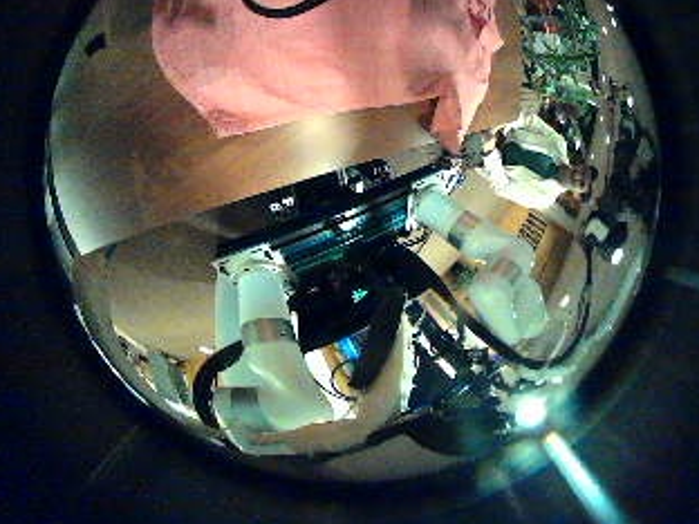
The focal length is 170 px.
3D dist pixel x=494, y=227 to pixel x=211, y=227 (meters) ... 1.339
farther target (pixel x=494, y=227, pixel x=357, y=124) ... pixel x=494, y=227
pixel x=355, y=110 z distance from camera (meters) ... 0.145
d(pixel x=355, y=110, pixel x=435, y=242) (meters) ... 2.666
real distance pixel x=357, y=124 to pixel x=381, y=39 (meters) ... 0.120
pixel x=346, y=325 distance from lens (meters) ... 0.415
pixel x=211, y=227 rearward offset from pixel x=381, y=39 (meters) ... 0.839
